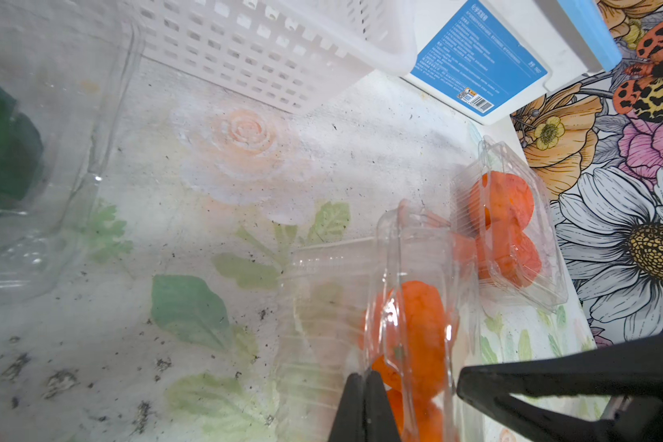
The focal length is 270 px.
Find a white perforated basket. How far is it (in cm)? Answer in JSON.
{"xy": [287, 53], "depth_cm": 16.4}
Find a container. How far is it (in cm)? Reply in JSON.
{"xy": [501, 211], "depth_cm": 28.4}
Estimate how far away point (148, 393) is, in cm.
13.4
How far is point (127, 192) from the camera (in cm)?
15.2
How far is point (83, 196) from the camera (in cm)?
14.1
